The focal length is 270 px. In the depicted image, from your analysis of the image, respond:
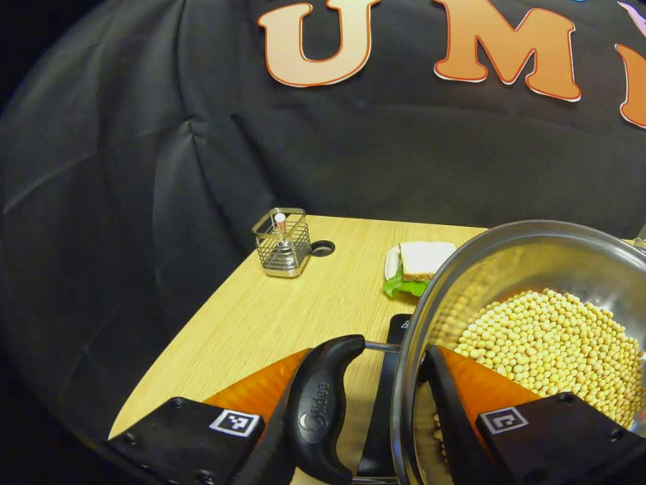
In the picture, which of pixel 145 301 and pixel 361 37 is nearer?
pixel 361 37

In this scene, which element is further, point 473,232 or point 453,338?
point 473,232

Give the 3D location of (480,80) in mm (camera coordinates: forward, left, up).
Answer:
(384, -319, 392)

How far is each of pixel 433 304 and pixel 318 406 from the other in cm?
8.3

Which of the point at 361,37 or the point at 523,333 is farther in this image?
the point at 361,37

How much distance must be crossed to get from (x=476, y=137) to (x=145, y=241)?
2.719ft

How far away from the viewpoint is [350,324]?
0.35 m

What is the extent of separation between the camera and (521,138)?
41.9 centimetres

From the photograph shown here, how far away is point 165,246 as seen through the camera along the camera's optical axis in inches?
23.68

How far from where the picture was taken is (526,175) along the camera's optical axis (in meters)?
0.47

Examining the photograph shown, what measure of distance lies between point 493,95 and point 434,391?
0.61 m

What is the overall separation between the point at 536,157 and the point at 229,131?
80.0 cm

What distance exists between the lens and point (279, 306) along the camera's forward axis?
0.40 meters

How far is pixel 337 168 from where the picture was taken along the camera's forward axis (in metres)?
0.65

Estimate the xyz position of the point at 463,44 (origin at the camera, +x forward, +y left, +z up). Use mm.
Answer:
(339, -270, 473)

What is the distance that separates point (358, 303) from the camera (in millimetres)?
388

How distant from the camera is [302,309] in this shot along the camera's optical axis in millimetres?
388

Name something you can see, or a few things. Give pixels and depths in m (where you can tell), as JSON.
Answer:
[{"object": "pot", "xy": [547, 304], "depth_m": 0.167}, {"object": "sandwich", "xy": [419, 261], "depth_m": 0.405}, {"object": "black handle", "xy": [324, 407], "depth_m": 0.085}, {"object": "wire basket", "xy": [281, 242]}, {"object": "beans", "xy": [556, 346], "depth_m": 0.132}]
